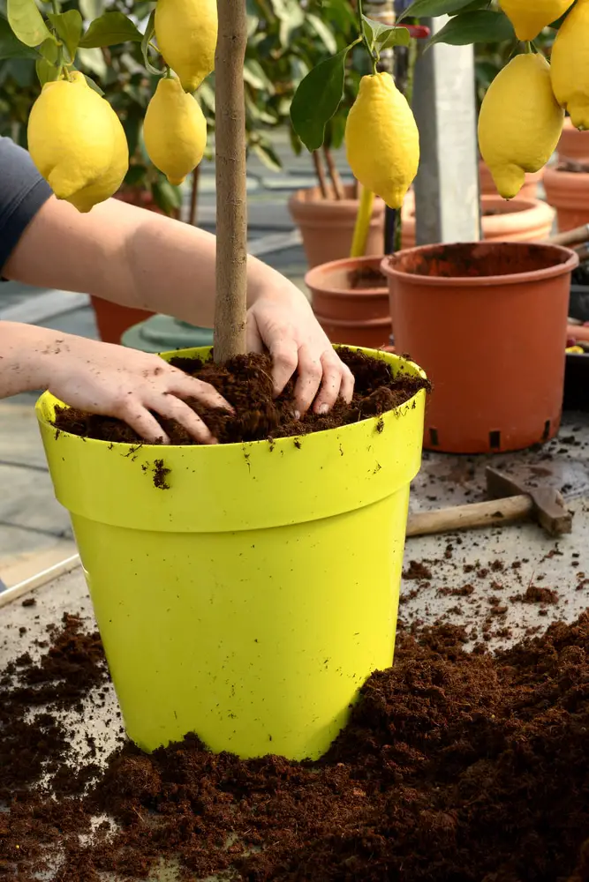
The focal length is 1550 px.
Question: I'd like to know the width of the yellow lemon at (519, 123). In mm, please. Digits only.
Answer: 58

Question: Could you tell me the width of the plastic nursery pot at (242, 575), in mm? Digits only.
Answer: 358

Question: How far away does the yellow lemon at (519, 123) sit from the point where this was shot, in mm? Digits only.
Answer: 1081

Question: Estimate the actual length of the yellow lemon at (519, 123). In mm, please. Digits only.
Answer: 103

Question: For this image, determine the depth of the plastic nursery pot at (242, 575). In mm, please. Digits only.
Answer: 1273

